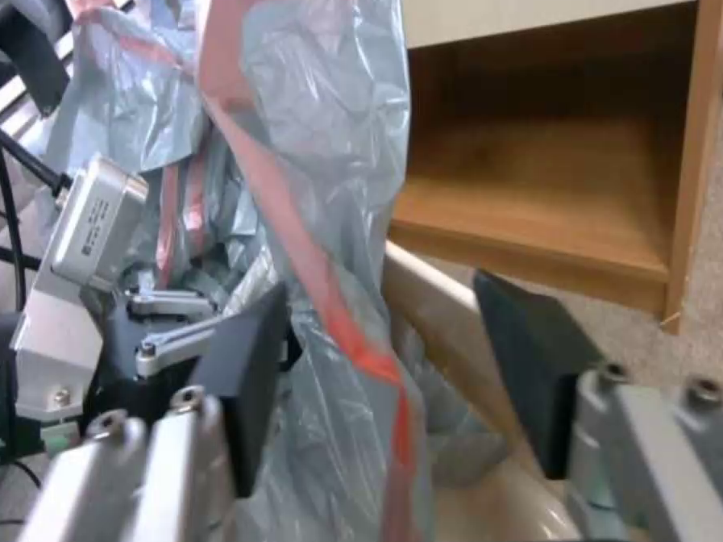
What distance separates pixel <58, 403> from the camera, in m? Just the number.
0.160
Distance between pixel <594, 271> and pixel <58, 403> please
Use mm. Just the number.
501
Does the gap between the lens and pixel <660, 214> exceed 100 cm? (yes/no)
no
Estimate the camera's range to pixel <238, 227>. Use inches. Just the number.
29.3
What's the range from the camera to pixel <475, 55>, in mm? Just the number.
714
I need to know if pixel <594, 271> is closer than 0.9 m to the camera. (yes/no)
yes
